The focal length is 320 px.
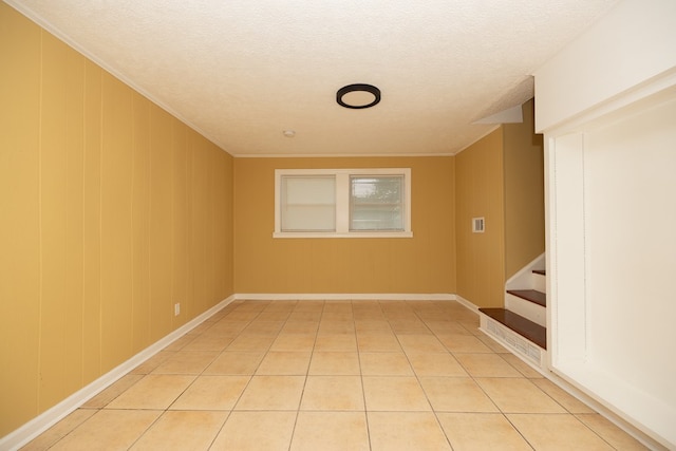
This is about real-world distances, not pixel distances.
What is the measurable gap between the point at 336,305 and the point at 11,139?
4.11 meters

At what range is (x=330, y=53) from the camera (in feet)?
7.61

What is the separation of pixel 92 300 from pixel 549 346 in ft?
11.3

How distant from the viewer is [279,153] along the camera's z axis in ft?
17.8

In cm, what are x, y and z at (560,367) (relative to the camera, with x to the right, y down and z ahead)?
(166, 106, 242)

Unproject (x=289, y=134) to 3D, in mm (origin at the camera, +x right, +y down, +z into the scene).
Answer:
(-639, -1208, 4305)

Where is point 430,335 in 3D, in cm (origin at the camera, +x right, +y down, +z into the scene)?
(104, 123, 363)

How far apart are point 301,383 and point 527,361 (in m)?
1.97

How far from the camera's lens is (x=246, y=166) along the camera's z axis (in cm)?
555

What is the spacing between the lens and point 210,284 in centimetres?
452

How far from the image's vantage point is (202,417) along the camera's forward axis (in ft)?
6.72

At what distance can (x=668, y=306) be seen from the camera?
1898mm

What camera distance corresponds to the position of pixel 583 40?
2.10m

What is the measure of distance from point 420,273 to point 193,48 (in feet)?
14.7

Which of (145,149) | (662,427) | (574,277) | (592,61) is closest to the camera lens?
(662,427)

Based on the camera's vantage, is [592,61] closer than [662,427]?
No

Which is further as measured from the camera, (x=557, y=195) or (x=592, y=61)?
(x=557, y=195)

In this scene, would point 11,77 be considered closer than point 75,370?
Yes

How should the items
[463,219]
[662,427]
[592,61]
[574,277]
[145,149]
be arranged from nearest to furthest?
1. [662,427]
2. [592,61]
3. [574,277]
4. [145,149]
5. [463,219]

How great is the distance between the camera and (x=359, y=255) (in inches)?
216

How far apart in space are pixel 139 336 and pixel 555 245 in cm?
353

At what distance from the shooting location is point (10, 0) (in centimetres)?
173

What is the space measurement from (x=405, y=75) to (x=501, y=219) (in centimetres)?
220
